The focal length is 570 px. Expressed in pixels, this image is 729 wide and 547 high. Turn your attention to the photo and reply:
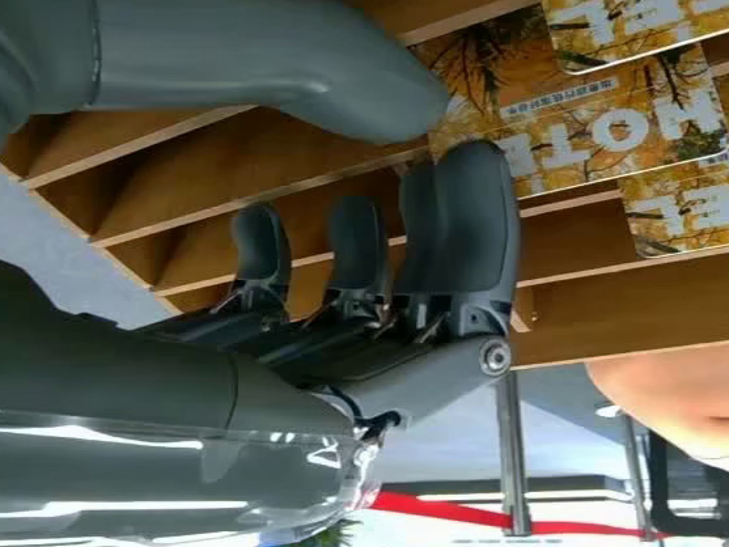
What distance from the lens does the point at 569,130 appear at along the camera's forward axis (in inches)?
3.77

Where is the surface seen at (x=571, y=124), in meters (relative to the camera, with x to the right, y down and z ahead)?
(0.037, -0.026, 0.096)

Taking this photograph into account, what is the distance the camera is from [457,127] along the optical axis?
4.14 inches

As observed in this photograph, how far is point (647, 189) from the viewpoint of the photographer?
0.102 metres

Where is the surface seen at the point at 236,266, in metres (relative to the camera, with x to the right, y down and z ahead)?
(-0.031, -0.002, 0.146)

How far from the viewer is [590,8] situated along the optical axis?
8.2 centimetres

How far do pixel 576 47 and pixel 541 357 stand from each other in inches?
3.22

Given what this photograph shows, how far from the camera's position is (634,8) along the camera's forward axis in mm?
79

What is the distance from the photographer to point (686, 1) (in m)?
0.076

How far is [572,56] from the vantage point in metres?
0.083

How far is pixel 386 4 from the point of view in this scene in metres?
0.103

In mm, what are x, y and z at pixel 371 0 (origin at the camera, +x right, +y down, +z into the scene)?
(1, -51, 105)

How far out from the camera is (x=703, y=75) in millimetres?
86
